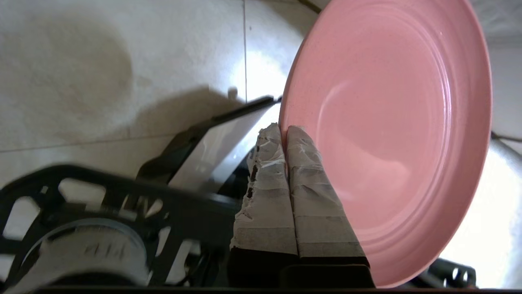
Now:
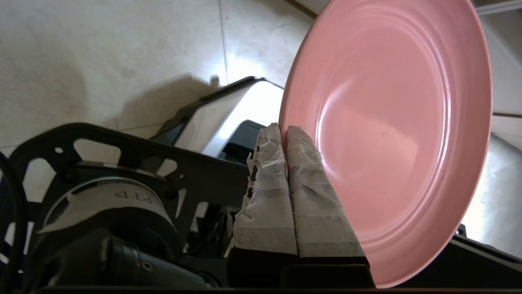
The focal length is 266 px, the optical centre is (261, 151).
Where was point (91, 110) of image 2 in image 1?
[104, 117]
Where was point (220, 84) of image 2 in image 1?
[238, 96]
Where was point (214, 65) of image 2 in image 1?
[233, 77]
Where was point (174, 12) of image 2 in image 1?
[195, 20]
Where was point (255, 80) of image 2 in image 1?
[273, 102]
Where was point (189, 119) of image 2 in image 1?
[199, 141]
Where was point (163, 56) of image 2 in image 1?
[181, 66]
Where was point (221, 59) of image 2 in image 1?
[241, 71]
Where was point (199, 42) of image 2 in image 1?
[219, 52]
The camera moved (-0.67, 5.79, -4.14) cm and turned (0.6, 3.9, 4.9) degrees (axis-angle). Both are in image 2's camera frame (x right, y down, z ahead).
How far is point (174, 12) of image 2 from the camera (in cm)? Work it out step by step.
In image 1: (195, 20)
Lens distortion: small
Corrected for the turn = (195, 20) rotated by (-0.6, -3.9, -4.9) degrees = (165, 28)
Disparity in y = 28 − 12 = 16 px
Pixels from centre = 28 − 151 = -123 px
Depth = (focal length × move down − pixels from centre × move ahead) ÷ disparity = (266 × 5.79 − (-123) × (-4.14)) ÷ 16 = (1540.14 − 509.22) ÷ 16 = 1030.92 ÷ 16 = 64.4 cm
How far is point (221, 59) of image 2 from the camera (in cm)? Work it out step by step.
In image 1: (241, 71)
Lens distortion: small
Corrected for the turn = (241, 71) rotated by (-0.6, -3.9, -4.9) degrees = (216, 76)
Disparity in y = 76 − 59 = 17 px
Pixels from centre = 76 − 151 = -75 px
Depth = (focal length × move down − pixels from centre × move ahead) ÷ disparity = (266 × 5.79 − (-75) × (-4.14)) ÷ 17 = (1540.14 − 310.5) ÷ 17 = 1229.64 ÷ 17 = 72.3 cm
